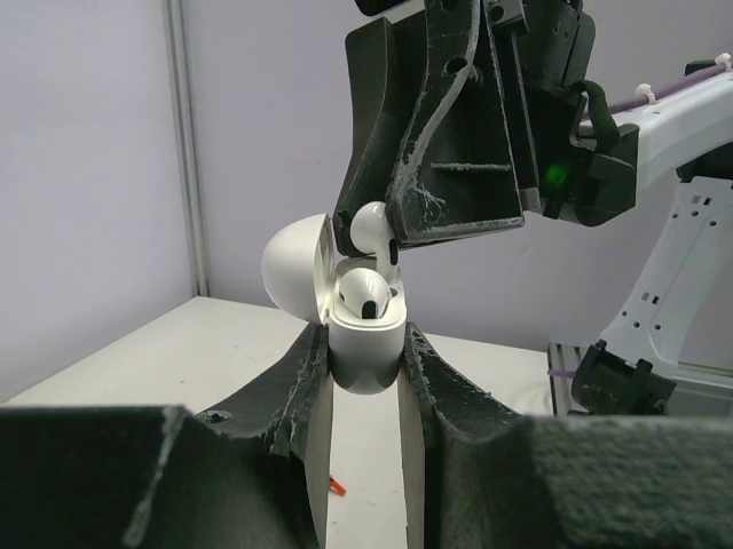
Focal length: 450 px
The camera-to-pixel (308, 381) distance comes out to 94 mm.
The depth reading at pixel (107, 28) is 695 mm.
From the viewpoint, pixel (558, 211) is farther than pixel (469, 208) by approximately 127 mm.
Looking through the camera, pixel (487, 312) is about 817 mm away.
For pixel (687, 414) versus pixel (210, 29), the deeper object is pixel (210, 29).
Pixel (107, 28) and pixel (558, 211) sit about 753 mm from each other.
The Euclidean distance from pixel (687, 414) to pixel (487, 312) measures 346 mm.
